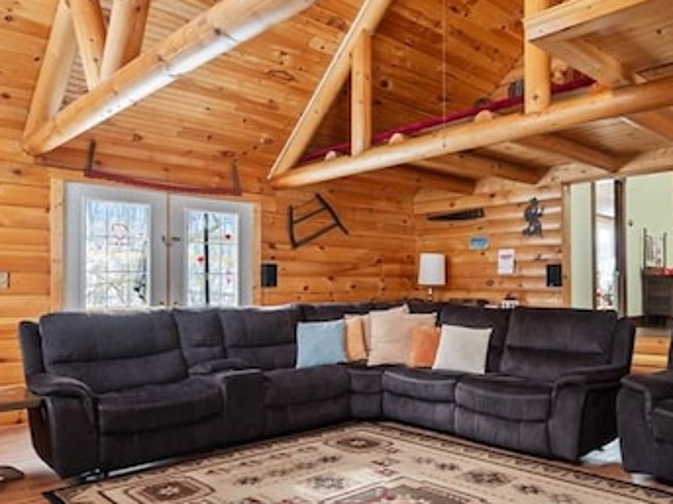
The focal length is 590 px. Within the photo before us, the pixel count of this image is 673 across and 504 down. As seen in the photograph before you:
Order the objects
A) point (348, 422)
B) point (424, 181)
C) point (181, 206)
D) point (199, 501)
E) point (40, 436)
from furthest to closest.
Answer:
point (424, 181) → point (181, 206) → point (348, 422) → point (40, 436) → point (199, 501)

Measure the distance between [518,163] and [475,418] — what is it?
3175mm

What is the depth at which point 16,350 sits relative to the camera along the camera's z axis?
16.7ft

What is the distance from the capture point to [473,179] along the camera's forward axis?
7.08m

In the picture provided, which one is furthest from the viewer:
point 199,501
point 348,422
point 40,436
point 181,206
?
point 181,206

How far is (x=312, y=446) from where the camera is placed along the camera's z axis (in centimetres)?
399

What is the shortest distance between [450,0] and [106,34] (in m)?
3.14

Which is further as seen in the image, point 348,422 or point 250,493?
point 348,422

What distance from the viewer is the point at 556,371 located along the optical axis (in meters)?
3.91

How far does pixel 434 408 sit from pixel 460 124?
7.12 ft

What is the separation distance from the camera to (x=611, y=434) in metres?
3.61

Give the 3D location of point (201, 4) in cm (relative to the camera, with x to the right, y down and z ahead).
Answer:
(-99, -186, 485)

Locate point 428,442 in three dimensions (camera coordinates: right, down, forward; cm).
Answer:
(65, 133, 399)

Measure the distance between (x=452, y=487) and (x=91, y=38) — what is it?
3.49 m

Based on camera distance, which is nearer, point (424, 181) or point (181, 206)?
point (181, 206)

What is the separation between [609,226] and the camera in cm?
719

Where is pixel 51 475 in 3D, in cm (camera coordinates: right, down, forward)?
(-164, 132, 364)

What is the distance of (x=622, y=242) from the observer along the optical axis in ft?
22.0

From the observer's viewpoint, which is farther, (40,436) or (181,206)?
(181,206)

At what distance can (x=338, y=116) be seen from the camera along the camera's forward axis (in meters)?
6.51

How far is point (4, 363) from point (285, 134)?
10.6 feet

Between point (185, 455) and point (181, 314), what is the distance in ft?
3.89

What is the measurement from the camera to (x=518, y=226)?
663 cm
